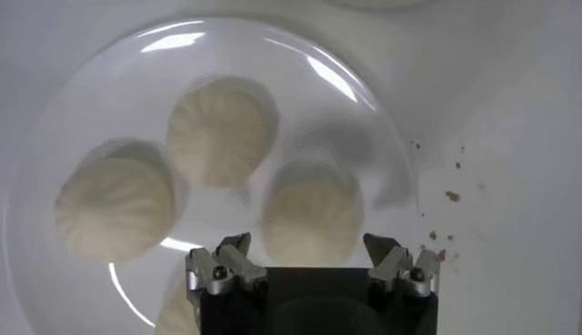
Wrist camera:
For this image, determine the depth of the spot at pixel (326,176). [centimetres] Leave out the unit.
26.5

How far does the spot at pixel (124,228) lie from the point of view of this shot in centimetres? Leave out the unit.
22.1

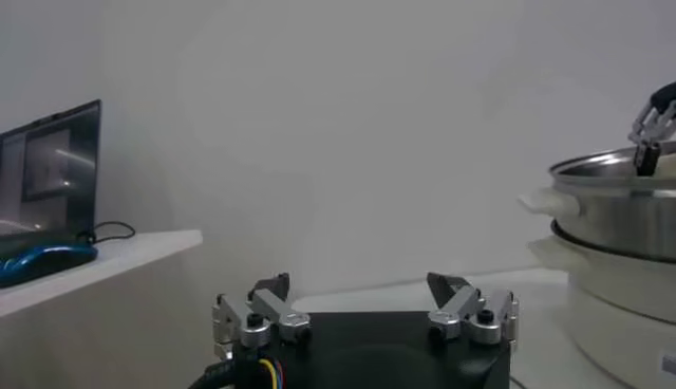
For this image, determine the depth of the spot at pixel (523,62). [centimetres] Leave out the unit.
63.3

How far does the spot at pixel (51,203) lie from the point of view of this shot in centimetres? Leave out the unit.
66.2

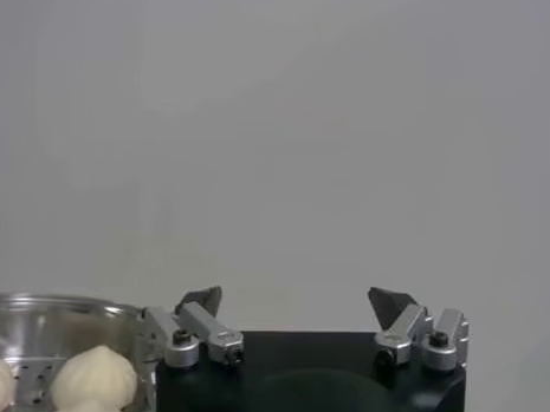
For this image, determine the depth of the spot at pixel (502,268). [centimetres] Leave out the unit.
44.8

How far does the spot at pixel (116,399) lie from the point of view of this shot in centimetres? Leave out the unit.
36.7

